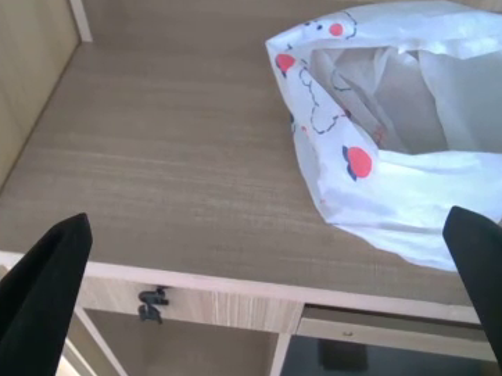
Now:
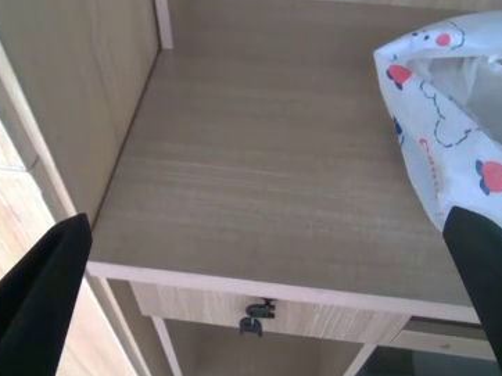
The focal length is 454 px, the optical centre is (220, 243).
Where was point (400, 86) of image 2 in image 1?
[284, 75]
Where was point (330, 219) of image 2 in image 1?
[221, 207]
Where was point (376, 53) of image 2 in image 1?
[268, 43]
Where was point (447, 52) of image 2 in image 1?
[344, 42]
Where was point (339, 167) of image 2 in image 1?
[238, 156]
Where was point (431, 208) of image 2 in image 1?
[316, 195]
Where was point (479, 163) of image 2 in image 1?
[344, 148]
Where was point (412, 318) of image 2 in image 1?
[307, 305]
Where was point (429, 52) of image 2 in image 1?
[326, 42]
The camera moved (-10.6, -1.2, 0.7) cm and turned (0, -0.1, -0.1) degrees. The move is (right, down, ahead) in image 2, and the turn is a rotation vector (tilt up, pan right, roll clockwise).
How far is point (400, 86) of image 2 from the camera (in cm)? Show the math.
Match in image 1: (284, 75)
Lens distortion: small
Without the rotation = (284, 75) rotated by (0, 0.1, 0.1) degrees = (285, 75)
Parallax in x = 285 − 400 = -115 px
Pixels from centre = 285 − 220 = 65 px
Depth = (focal length × move right − pixels from centre × move ahead) ÷ parallax = (454 × (-10.6) − 65 × 0.7) ÷ (-115) = (-4812.4 − 45.5) ÷ (-115) = -4857.9 ÷ (-115) = 42.2 cm
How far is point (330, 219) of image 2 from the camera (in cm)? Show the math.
Match in image 1: (221, 207)
Lens distortion: small
Without the rotation = (221, 207) rotated by (0, 0.1, 0.1) degrees = (222, 207)
Parallax in x = 222 − 330 = -108 px
Pixels from centre = 222 − 220 = 2 px
Depth = (focal length × move right − pixels from centre × move ahead) ÷ parallax = (454 × (-10.6) − 2 × 0.7) ÷ (-108) = (-4812.4 − 1.4) ÷ (-108) = -4813.8 ÷ (-108) = 44.6 cm
